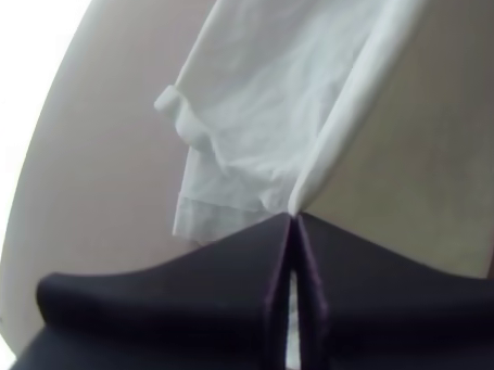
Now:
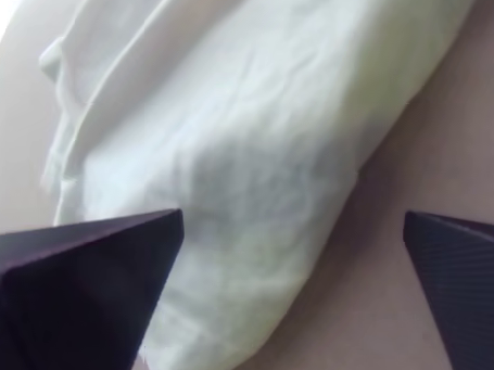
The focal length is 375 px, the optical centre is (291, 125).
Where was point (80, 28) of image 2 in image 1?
[195, 76]
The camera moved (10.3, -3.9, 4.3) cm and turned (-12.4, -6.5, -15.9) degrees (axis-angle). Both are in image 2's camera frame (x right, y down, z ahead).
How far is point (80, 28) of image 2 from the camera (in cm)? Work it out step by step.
Match in image 1: (195, 76)
Lens distortion: too large to triangulate
Depth ~ 18.6 cm
